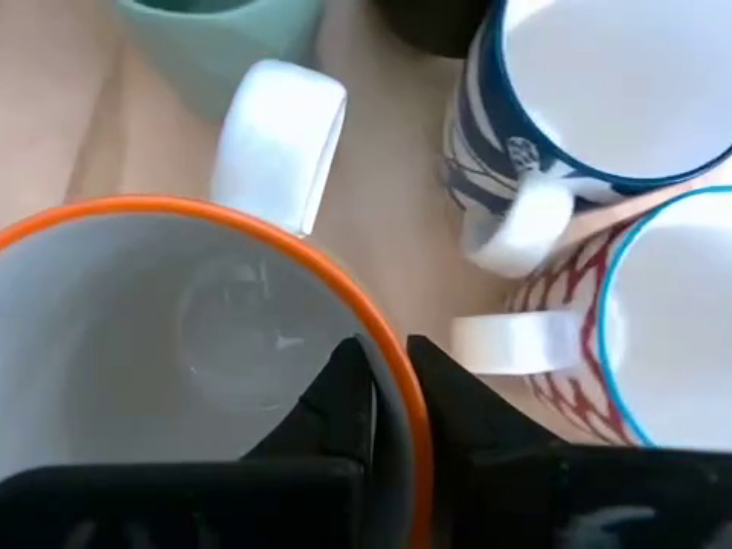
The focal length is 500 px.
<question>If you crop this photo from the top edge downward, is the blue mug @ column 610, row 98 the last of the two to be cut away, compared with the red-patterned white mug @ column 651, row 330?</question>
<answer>No</answer>
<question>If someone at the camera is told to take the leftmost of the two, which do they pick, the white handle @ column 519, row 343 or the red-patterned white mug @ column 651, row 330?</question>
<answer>The white handle</answer>
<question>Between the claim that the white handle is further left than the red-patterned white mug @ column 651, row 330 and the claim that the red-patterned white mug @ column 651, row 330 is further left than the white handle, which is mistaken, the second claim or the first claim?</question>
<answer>The second claim</answer>
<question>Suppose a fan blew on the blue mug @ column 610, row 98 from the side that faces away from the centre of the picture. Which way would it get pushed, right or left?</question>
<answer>Left</answer>
